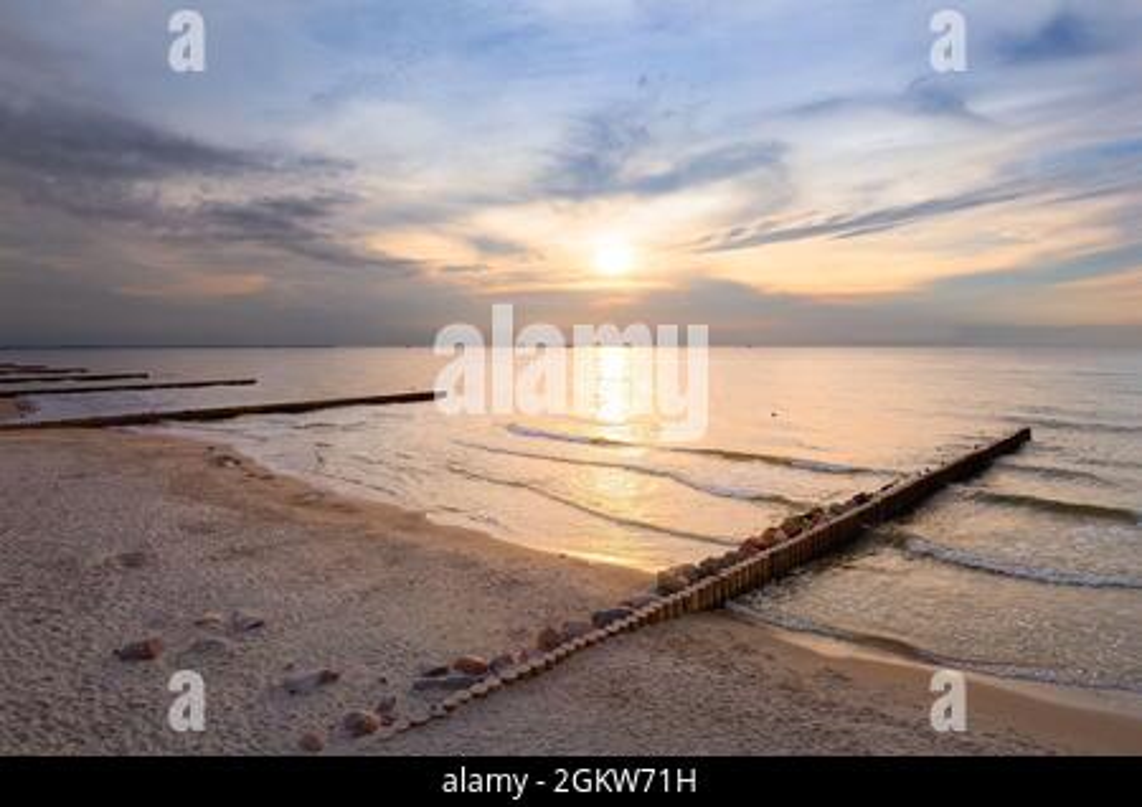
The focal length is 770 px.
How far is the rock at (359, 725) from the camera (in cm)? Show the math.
Edge pixels: (341, 723), (382, 723)
Real size ≈ 37.3 cm
Size in the image = 382 - 341 = 41 px
Distance = focal length · real size / size in the image = 770 · 37.3 / 41 = 700.5 cm
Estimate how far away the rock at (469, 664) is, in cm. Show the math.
Edge pixels: (452, 663), (489, 668)
Real size ≈ 41.3 cm
Size in the image = √((489 - 452)² + (668 - 663)²) = 37 px
Distance = focal length · real size / size in the image = 770 · 41.3 / 37 = 859.5 cm
